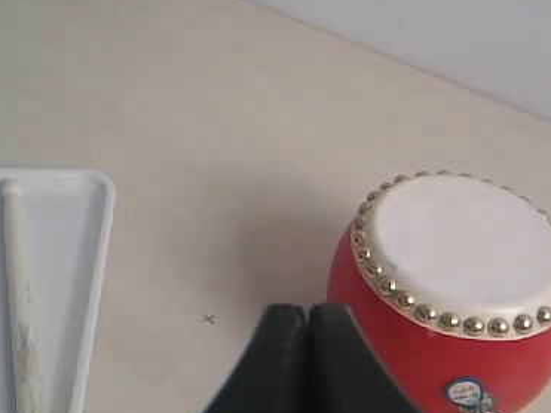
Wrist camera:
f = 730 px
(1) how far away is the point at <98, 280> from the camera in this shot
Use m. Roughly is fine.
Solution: About 0.49 meters.
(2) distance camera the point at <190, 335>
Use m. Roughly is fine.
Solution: About 0.47 meters.
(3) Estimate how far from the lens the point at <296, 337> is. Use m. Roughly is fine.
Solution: About 0.10 meters.
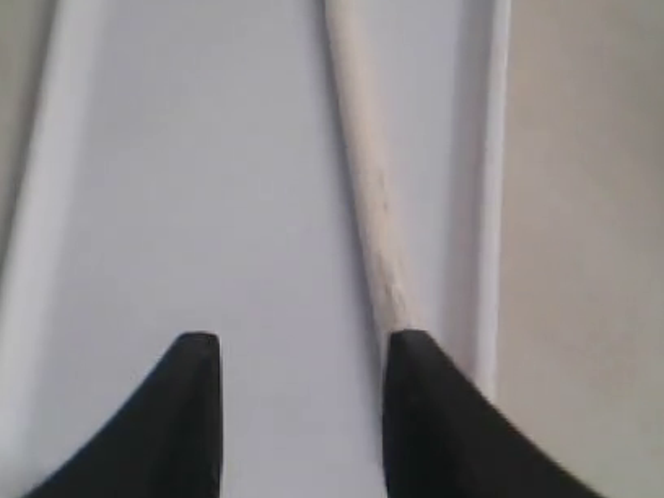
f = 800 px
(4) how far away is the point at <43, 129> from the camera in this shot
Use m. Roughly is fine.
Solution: About 0.34 meters.
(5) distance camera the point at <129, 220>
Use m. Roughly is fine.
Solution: About 0.33 meters.
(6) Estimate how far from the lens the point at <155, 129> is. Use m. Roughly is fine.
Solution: About 0.33 meters.
